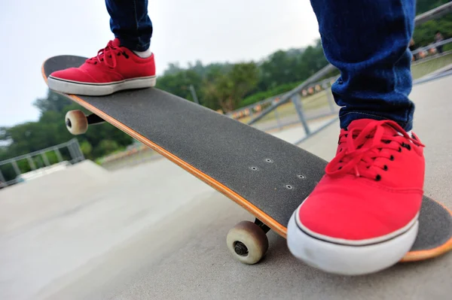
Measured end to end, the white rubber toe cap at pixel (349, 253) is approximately 3.7 inches.
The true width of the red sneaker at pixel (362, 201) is 3.7 inches.
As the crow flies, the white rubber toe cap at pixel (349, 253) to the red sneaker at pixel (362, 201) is 1.9 inches.
